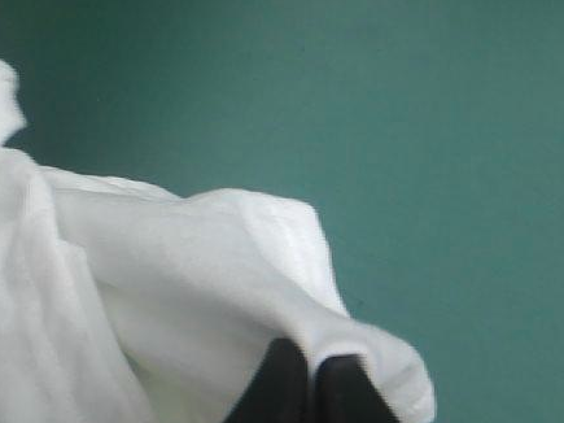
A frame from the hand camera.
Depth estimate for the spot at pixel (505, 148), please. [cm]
Depth: 37.1 cm.
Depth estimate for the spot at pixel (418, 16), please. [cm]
Depth: 37.5 cm.
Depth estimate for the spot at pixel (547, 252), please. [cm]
Depth: 36.6 cm.
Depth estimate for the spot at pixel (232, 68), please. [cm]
Depth: 35.8 cm.
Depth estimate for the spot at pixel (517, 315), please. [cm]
Depth: 36.0 cm.
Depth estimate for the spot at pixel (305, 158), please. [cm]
Depth: 35.7 cm.
